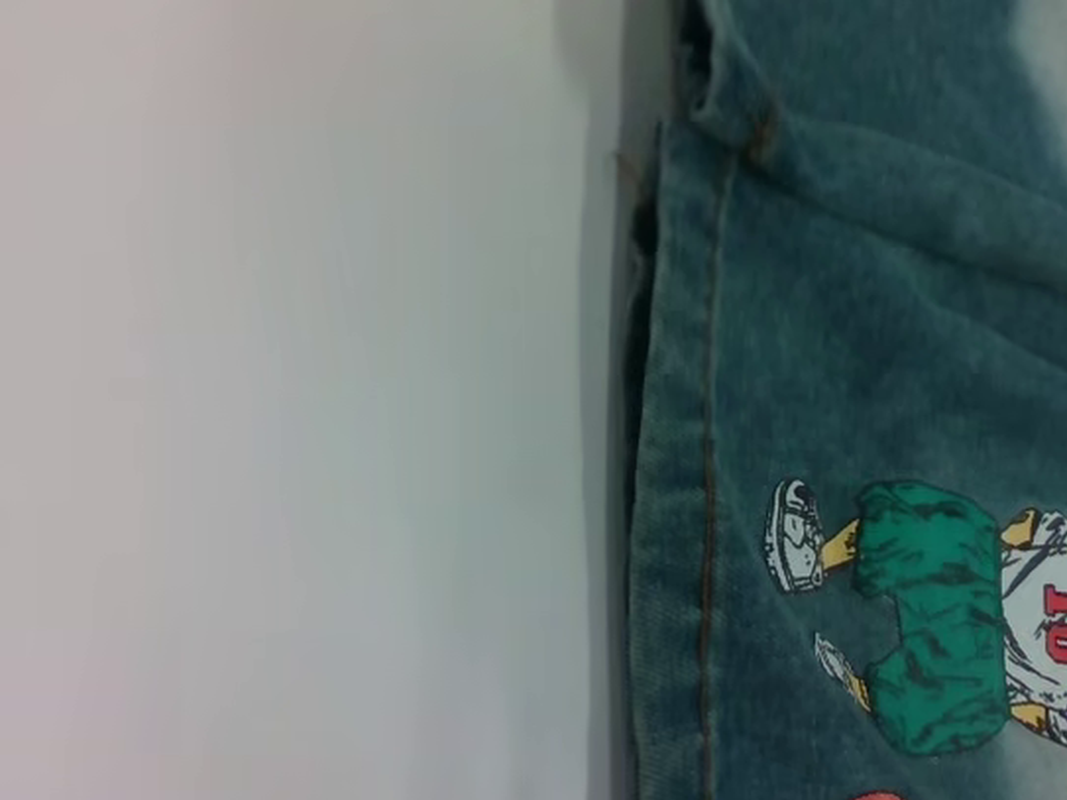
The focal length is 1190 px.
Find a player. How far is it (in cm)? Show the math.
Position in the image: (1018, 629)
Edge pixels: (968, 747), (975, 506)
Apparent size = sqrt((975 - 968)^2 + (747 - 506)^2) = 241 px
Real size: about 5.6 cm
Depth = focal length * real size / apparent size = 1190 * 5.6 / 241 = 27.7 cm
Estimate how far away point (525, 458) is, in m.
0.208
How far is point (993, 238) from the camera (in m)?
0.279
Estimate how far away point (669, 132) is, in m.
0.229
